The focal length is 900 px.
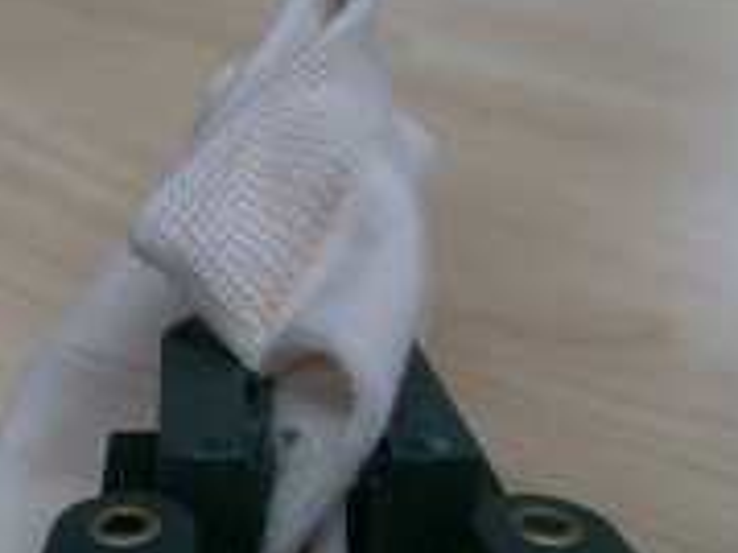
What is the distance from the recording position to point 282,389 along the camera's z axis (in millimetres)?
92

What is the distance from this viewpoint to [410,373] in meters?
0.09

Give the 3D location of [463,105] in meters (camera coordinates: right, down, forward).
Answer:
(0.020, -0.038, 0.209)

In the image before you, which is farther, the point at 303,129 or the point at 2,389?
the point at 2,389

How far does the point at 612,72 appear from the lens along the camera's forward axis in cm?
21.7

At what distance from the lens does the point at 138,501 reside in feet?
0.23

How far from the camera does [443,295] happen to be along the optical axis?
172mm

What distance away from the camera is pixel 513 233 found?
18.3cm

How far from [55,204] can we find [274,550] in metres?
0.13

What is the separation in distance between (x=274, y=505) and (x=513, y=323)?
0.09 metres

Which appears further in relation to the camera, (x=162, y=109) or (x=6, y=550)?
(x=162, y=109)

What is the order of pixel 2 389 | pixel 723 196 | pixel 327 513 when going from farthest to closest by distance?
pixel 723 196, pixel 2 389, pixel 327 513

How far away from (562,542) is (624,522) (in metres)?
0.08

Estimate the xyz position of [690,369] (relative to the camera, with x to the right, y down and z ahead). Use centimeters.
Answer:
(5.4, 1.6, 16.4)

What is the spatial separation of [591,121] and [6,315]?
5.09 inches

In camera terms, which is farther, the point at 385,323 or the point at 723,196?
the point at 723,196

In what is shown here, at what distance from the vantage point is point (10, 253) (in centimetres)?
17.5

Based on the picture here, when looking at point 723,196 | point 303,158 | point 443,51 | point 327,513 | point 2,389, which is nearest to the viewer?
point 327,513

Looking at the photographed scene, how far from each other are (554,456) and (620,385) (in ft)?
0.06

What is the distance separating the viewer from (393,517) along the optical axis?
78 mm

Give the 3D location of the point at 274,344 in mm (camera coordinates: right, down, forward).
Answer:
(-10, 7, 93)

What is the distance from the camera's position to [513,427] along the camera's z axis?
0.506 feet
